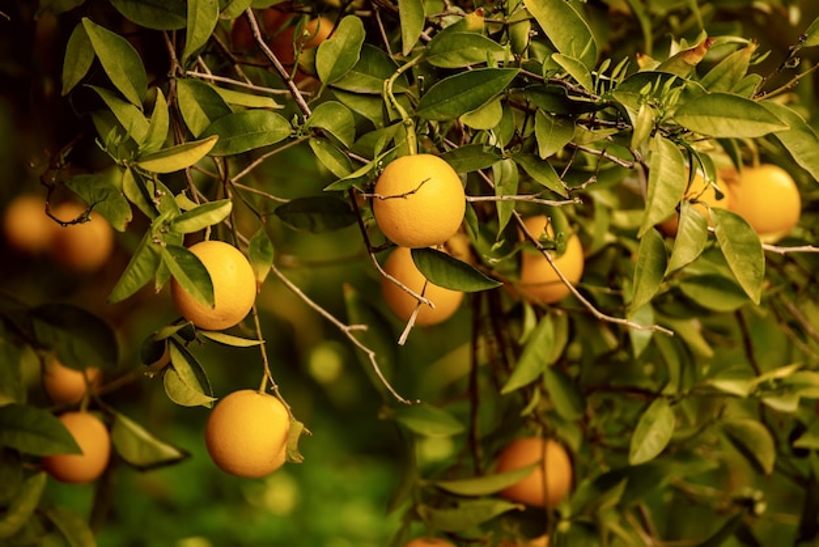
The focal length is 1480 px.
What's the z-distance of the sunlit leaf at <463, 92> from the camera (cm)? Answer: Roughly 119 centimetres
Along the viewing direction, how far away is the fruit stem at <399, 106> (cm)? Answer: Roughly 120 centimetres
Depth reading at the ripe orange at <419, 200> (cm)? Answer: Roughly 117 centimetres
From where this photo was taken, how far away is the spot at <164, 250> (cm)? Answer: Roughly 117 centimetres
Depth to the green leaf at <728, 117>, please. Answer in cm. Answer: Roughly 116 centimetres
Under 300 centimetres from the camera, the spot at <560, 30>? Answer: Yep
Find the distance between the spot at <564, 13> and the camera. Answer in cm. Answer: Roughly 121 centimetres
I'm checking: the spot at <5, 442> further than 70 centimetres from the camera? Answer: Yep
